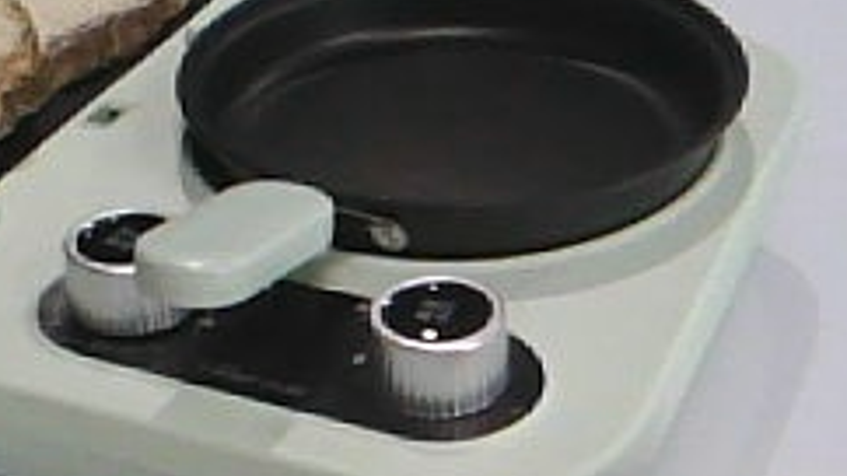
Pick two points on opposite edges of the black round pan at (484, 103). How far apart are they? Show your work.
Physical span ≈ 15.5 cm
Edge pixels: (183, 105), (740, 105)
Apparent span = 740 − 183 = 557 px
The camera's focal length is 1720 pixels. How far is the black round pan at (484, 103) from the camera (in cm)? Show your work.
Distance from the camera = focal length × physical span ÷ apparent span = 1720 × 15.5 ÷ 557 = 47.9 cm
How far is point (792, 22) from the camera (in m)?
0.69
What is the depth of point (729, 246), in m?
0.45
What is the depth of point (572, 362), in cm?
41.5
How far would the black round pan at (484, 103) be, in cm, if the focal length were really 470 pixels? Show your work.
Distance from the camera = focal length × physical span ÷ apparent span = 470 × 15.5 ÷ 557 = 13.1 cm
